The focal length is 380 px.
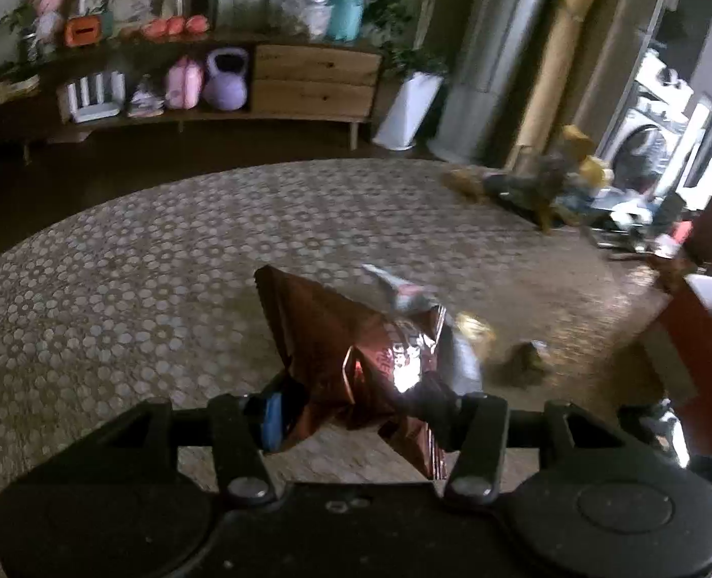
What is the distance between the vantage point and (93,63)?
3.522 feet

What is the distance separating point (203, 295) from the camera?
0.30 m

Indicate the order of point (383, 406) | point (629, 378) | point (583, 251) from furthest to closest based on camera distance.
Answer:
1. point (583, 251)
2. point (629, 378)
3. point (383, 406)

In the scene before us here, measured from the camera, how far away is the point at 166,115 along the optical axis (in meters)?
1.27

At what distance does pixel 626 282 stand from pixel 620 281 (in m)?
0.02

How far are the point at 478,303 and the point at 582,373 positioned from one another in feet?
0.43

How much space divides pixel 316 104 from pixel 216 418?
60.58 inches

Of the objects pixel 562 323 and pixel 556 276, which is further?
pixel 556 276

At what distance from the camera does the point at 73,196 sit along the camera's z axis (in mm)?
1074

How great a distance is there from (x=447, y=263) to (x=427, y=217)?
0.08 meters

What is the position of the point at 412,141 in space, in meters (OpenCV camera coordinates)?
(0.273, -0.719, 1.736)

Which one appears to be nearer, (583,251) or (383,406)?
(383,406)

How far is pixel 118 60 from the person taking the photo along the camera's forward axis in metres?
1.13

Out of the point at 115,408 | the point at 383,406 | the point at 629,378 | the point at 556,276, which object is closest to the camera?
the point at 383,406

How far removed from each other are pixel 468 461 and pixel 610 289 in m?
0.48

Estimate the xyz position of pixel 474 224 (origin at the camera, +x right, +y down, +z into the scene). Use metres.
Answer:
(0.150, -0.081, 0.460)

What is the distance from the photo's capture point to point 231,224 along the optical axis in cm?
37.5

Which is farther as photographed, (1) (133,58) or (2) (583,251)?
(1) (133,58)

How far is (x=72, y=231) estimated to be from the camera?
12.76 inches

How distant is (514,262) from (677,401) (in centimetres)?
26.1

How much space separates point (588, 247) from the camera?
490 millimetres

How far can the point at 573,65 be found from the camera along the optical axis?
1.23 m

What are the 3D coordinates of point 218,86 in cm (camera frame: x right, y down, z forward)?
(-53.7, -78.7, 125.7)
